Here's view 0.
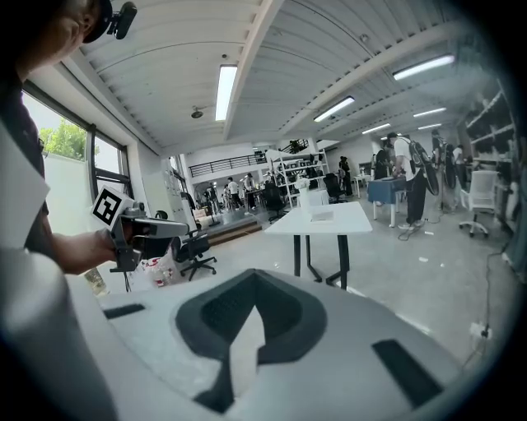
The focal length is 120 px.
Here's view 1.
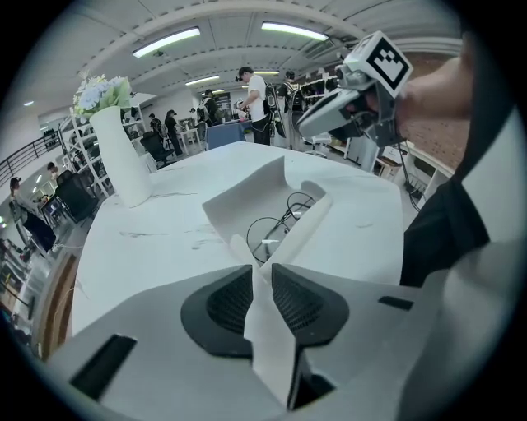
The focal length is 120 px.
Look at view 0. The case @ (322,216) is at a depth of 82 centimeters.
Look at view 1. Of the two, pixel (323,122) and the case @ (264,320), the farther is pixel (323,122).
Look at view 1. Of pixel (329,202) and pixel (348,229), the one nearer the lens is pixel (348,229).
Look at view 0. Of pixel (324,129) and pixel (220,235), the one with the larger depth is pixel (324,129).
